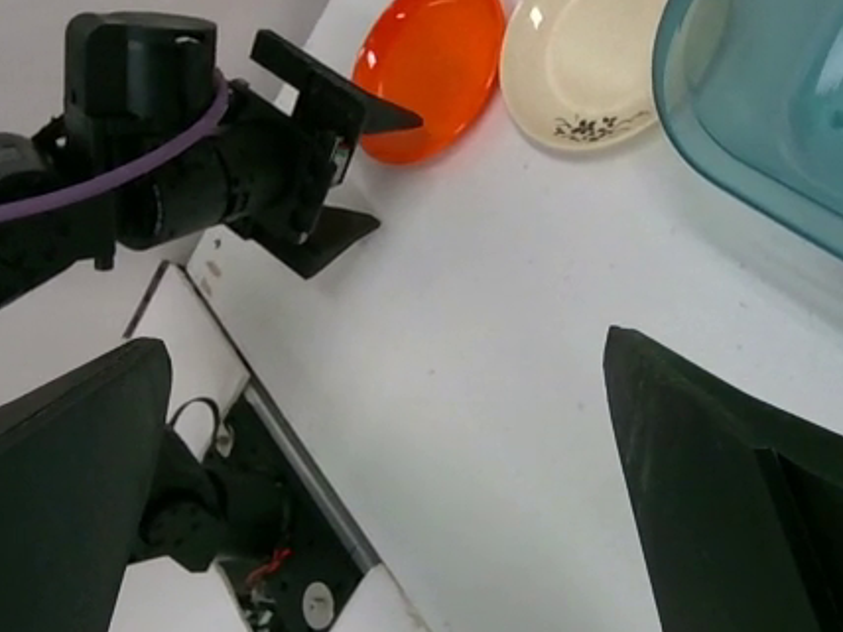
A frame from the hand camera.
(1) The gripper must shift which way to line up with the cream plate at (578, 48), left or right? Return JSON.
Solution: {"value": "right"}
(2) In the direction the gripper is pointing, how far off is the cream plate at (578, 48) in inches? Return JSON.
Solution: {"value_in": 13.0}
